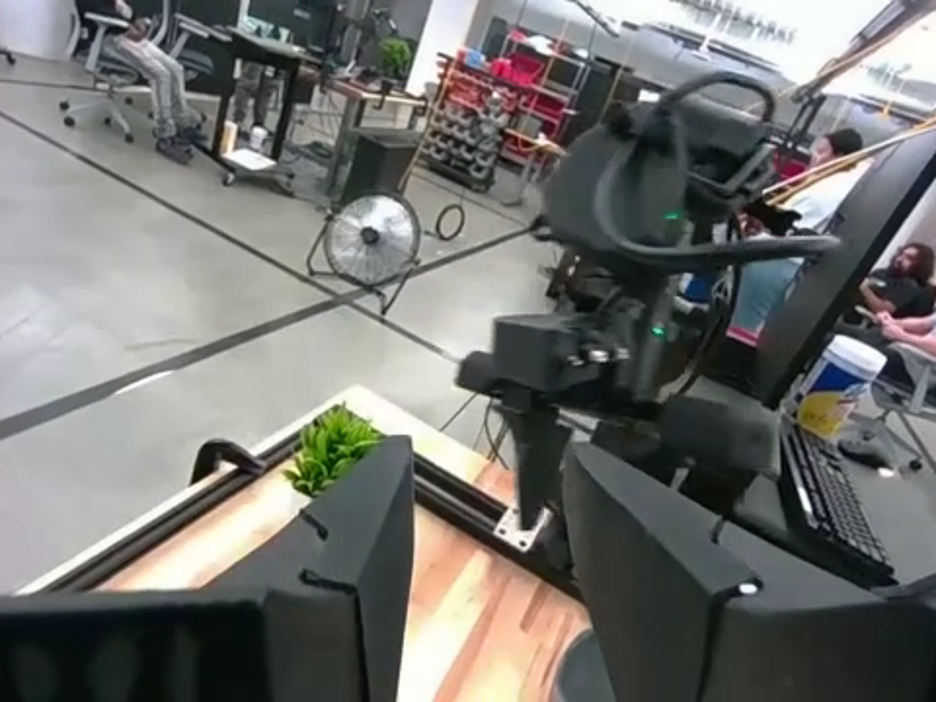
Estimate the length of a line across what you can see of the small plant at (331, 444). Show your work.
Actual span ~ 10.3 cm
Opposite edges: (291, 483), (360, 417)
Span in pixels = sqrt((360 - 291)**2 + (483 - 417)**2) = 95 px
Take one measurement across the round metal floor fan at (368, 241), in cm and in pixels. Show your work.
Actual span ~ 53.7 cm
Opposite edges: (326, 219), (413, 266)
Span in pixels = sqrt((413 - 326)**2 + (266 - 219)**2) = 99 px
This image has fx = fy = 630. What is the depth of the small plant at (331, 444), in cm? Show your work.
Depth = focal length * actual span / span in pixels = 630 * 10.3 / 95 = 68.3 cm
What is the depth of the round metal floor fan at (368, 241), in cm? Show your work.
Depth = focal length * actual span / span in pixels = 630 * 53.7 / 99 = 341.7 cm
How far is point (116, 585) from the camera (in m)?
0.597
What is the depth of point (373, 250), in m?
3.429
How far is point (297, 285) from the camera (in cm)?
339.1
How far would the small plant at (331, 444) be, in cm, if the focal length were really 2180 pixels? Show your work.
Depth = focal length * actual span / span in pixels = 2180 * 10.3 / 95 = 236.4 cm
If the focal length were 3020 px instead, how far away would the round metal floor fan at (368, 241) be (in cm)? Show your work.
Depth = focal length * actual span / span in pixels = 3020 * 53.7 / 99 = 1638.1 cm
